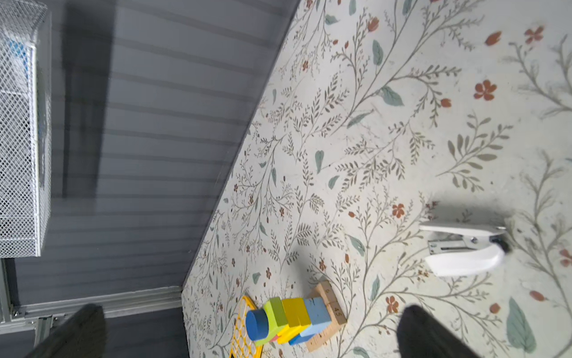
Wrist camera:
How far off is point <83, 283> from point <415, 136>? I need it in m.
0.902 m
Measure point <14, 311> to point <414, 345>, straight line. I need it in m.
1.027 m
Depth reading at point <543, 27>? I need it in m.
0.232 m
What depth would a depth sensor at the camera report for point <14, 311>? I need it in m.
0.741 m
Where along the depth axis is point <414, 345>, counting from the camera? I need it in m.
0.098 m
